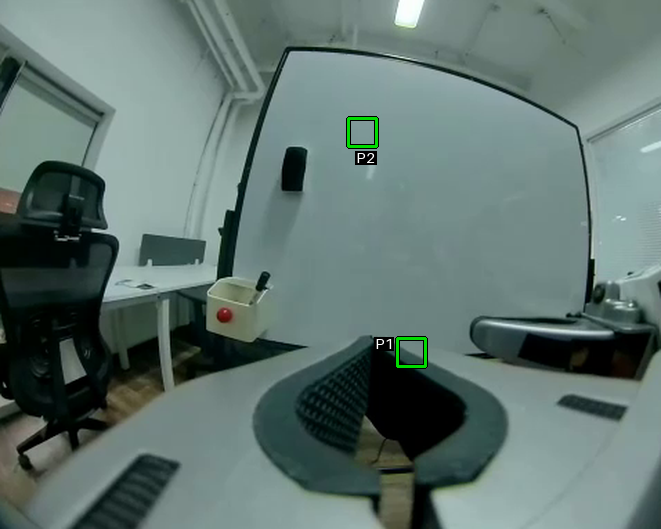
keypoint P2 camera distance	18.7 inches
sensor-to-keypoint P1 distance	3.5 inches
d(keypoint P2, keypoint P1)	21.5 inches
